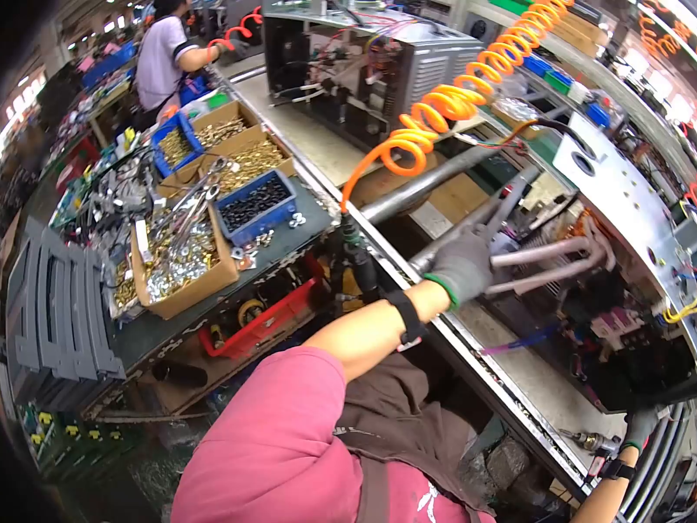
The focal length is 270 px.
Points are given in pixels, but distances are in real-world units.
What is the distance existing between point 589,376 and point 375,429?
66.8cm

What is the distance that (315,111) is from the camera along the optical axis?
0.68 meters

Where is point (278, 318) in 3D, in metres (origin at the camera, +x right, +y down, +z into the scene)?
(-0.209, 0.167, 0.766)

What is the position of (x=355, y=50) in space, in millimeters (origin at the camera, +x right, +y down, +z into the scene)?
(0, -473, 466)

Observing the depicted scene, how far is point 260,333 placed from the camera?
0.76 metres

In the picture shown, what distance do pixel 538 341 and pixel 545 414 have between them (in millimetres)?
150

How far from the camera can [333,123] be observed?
0.64 meters

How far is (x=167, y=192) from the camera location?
1.541 ft

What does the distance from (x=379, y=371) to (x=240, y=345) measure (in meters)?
0.44

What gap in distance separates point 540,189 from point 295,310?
80.3cm

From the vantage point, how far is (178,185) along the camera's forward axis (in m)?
0.47

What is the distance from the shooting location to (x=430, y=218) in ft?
2.69

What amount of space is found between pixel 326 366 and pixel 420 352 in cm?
28.7

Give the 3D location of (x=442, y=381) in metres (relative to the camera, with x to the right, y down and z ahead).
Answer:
(0.188, 0.249, 0.488)

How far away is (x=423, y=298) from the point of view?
1.039 ft

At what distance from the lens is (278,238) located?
1.527 ft

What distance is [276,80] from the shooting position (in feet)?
2.19
